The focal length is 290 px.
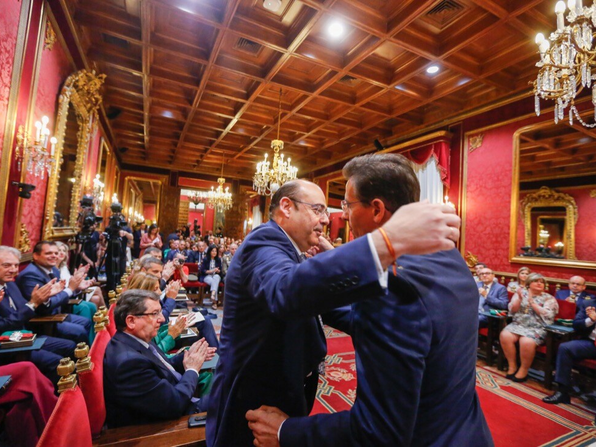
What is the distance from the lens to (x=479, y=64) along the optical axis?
4624 millimetres

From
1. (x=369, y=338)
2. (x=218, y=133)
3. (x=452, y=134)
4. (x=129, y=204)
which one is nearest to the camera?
(x=369, y=338)

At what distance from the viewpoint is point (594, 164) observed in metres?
4.76

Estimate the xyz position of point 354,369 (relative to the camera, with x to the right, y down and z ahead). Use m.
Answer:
(0.69, 1.79, 3.62)

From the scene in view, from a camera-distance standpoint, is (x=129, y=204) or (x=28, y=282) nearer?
(x=28, y=282)

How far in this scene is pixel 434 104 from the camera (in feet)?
19.6

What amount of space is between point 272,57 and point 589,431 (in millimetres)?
5732

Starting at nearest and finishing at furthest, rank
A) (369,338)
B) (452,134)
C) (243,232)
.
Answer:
(369,338), (452,134), (243,232)

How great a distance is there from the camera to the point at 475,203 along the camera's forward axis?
17.9 ft

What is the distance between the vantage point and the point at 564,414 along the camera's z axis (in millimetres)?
2892

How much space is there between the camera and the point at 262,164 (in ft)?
22.0

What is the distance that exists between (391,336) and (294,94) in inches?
238

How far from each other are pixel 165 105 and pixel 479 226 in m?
6.96

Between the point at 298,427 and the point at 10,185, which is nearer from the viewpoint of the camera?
the point at 298,427

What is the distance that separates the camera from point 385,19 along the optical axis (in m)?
3.76

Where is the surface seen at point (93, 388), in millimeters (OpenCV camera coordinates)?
(-858, 688, 1202)

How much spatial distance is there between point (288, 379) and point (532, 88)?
5.90 metres

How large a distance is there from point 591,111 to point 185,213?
21612mm

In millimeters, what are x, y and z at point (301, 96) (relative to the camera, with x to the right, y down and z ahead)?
(51, -2568, 5943)

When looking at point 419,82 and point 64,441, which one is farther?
point 419,82

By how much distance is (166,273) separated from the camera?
3891 mm

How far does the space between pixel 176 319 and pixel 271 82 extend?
425 cm

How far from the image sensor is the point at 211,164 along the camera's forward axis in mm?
11726
